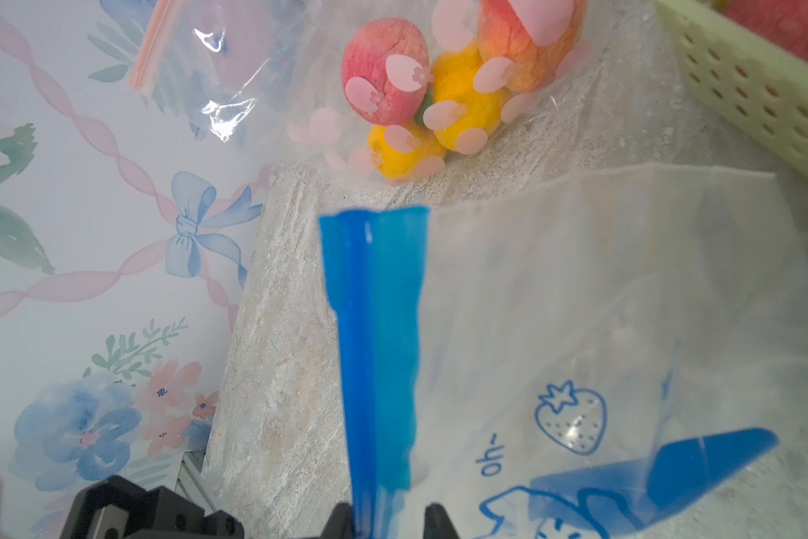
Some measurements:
Figure out whether the bag at [424, 66] lies left or right of the hand. Tell me briefly.
Answer: Hmm, right.
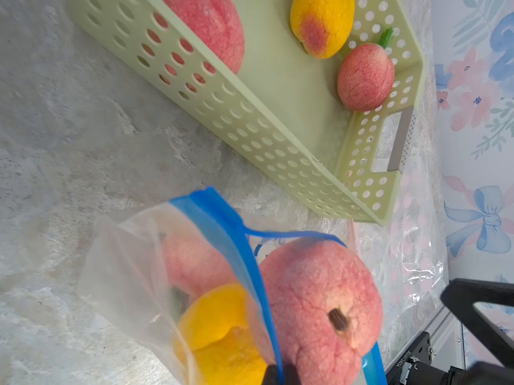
Figure out whether the yellow fruit at [321, 19] lies left or right of the hand. Tell me briefly.
Answer: Hmm, right.
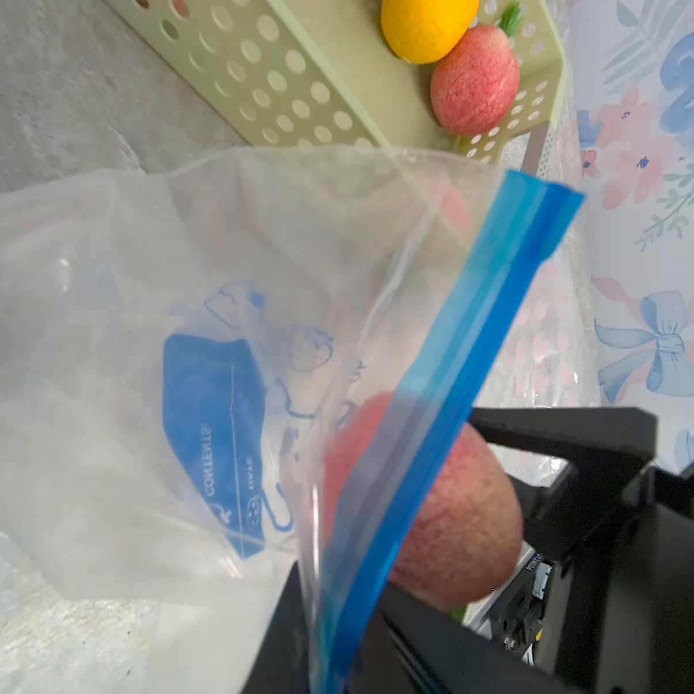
Figure out whether the green basket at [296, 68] lies left or right of the hand. Tell me briefly.
Answer: Hmm, left.
